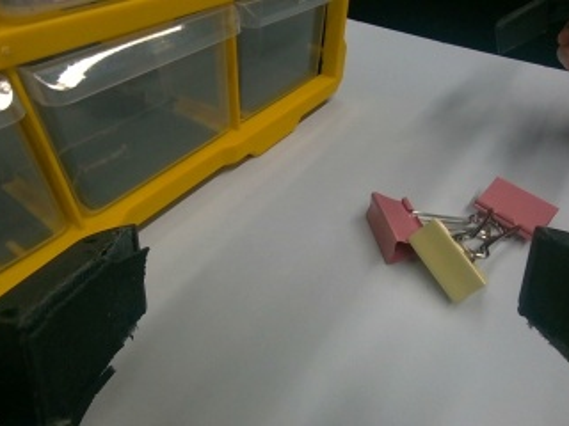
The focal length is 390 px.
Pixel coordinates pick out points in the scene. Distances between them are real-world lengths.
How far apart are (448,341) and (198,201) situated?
169 mm

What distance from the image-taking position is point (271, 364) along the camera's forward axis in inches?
6.97

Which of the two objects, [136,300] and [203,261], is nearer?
[136,300]

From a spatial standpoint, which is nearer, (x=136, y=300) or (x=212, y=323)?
(x=136, y=300)

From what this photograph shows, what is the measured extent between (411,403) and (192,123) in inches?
7.60

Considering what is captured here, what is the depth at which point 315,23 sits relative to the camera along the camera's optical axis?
12.16 inches

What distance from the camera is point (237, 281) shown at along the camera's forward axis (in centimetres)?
21.0

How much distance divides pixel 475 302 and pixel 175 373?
0.157 meters

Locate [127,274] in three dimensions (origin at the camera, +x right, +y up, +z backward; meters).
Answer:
(-0.034, -0.013, -0.084)

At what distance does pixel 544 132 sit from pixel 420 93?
118 millimetres

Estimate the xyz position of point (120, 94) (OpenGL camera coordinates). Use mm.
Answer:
(-78, 56, -185)

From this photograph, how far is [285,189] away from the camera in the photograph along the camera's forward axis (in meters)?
0.267

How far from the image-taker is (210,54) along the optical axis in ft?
0.733

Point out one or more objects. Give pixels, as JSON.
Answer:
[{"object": "clips", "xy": [457, 231]}]

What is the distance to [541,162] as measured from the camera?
0.304 metres

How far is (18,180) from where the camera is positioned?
0.166 m

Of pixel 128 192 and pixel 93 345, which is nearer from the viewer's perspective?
pixel 93 345

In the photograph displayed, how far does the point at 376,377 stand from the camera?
0.572 feet
